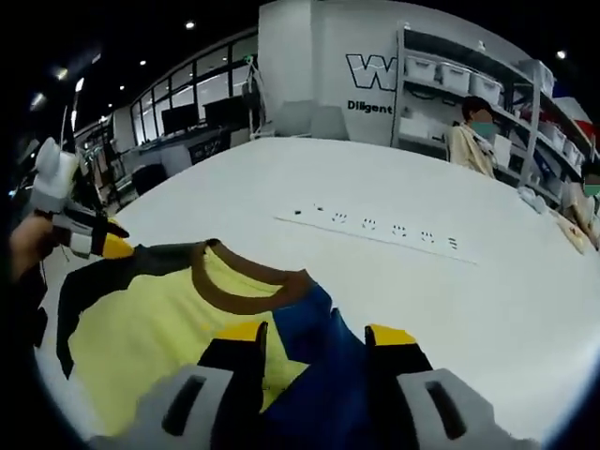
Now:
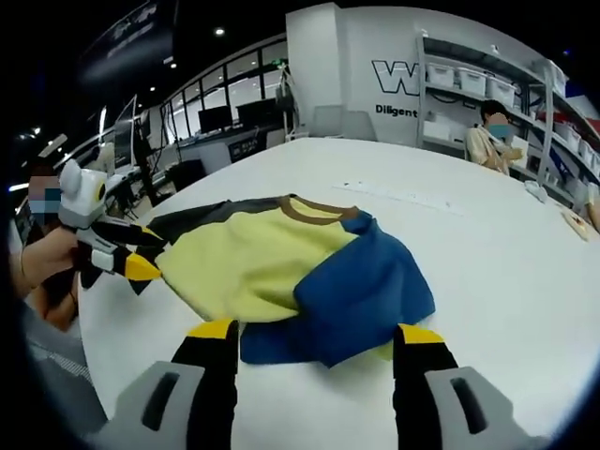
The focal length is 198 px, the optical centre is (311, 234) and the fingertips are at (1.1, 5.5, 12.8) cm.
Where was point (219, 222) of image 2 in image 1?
[121, 291]
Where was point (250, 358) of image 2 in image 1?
out of view
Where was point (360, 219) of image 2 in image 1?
[310, 304]
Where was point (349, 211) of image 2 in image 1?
[293, 280]
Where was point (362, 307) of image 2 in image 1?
out of view
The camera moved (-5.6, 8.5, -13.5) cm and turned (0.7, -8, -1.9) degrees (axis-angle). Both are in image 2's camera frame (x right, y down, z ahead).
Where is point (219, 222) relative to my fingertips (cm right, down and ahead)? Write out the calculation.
In image 1: (121, 291)
Lens distortion: too large to triangulate
Estimated depth: about 31.8 cm
Right of the camera: about -15.9 cm
Down from the camera: about -2.1 cm
Offset = (right, down, depth) - fingertips = (-15.9, -2.1, 31.8) - (1.1, 5.5, 12.8) = (-17.0, -7.6, 19.0) cm
If I closed now, would that point be between the fingertips? no
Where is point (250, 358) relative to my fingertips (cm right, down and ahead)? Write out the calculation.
In image 1: out of view, so can't triangulate
Estimated depth: about 14.2 cm
Right of the camera: about -5.2 cm
Down from the camera: about 10.8 cm
Offset = (right, down, depth) - fingertips = (-5.2, 10.8, 14.2) - (1.1, 5.5, 12.8) = (-6.3, 5.3, 1.4) cm
If I closed now, would that point be between the fingertips? no
